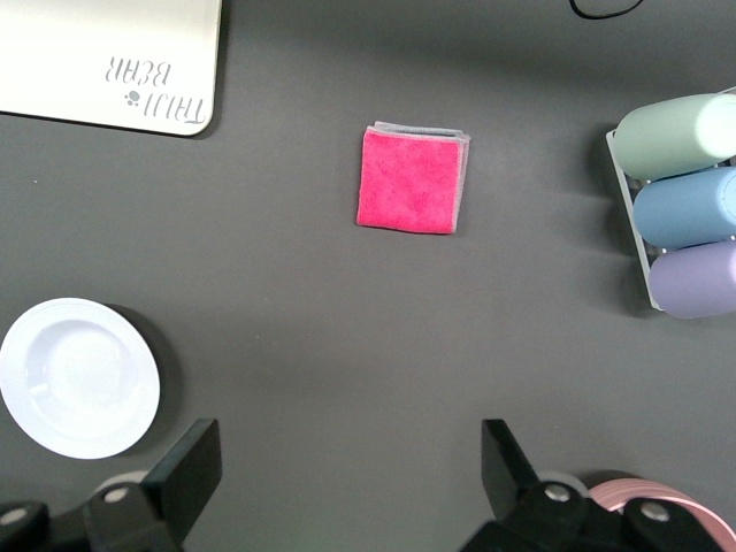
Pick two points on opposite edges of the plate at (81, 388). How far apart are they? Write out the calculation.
Real span ≈ 21.8 cm
Edges: (79, 299), (79, 458)
Apparent span = 458 − 299 = 159 px
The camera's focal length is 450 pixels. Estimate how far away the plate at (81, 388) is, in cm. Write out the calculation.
Depth = focal length × real span ÷ apparent span = 450 × 21.8 ÷ 159 = 61.7 cm
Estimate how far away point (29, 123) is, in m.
0.570
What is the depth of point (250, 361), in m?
0.591
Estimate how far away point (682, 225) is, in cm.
42.8
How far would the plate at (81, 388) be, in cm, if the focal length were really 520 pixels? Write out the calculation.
Depth = focal length × real span ÷ apparent span = 520 × 21.8 ÷ 159 = 71.3 cm
